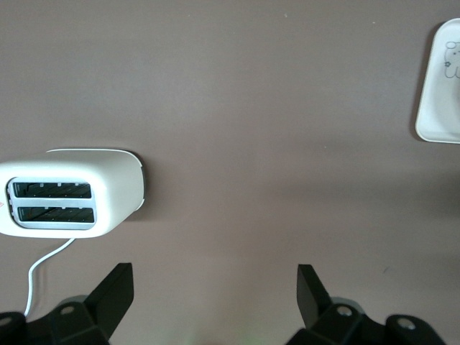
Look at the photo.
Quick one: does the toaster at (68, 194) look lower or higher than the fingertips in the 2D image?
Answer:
In the 2D image, the toaster at (68, 194) appears higher than the fingertips.
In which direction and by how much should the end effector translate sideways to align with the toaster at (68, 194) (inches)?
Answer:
Around 10.4 inches to the left.
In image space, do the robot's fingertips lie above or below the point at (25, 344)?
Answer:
In the frame, the robot's fingertips are above the point at (25, 344).
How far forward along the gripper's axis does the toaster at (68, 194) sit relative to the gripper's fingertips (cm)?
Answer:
The toaster at (68, 194) is 30.0 centimetres ahead.
